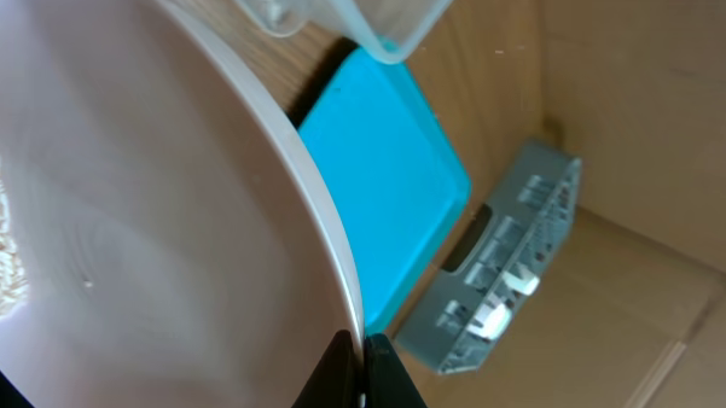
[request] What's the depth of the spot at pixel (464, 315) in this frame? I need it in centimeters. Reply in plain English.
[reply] The spot at pixel (464, 315) appears at a camera distance of 71.9 cm.
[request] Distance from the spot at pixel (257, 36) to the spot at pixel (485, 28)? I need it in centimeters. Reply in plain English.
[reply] The actual distance between the spot at pixel (485, 28) and the spot at pixel (257, 36) is close to 31.0 cm.
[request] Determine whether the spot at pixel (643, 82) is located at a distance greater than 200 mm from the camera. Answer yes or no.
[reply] yes
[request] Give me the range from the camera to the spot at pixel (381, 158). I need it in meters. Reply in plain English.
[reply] The spot at pixel (381, 158) lies at roughly 0.424 m from the camera.
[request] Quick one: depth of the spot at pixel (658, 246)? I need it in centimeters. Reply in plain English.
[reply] In camera coordinates, the spot at pixel (658, 246) has a depth of 101.9 cm.
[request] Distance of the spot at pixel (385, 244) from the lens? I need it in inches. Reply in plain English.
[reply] Looking through the camera, the spot at pixel (385, 244) is about 21.0 in away.
